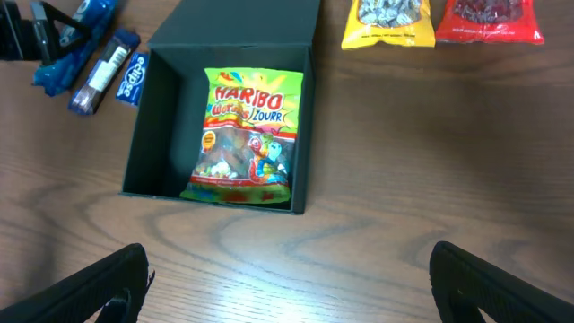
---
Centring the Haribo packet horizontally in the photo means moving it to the left.
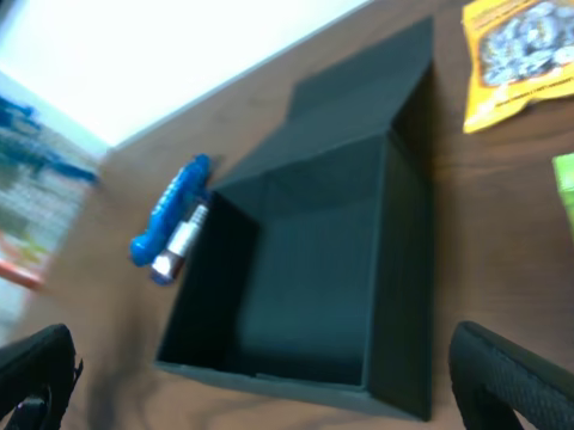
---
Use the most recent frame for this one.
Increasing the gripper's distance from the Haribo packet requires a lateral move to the left.
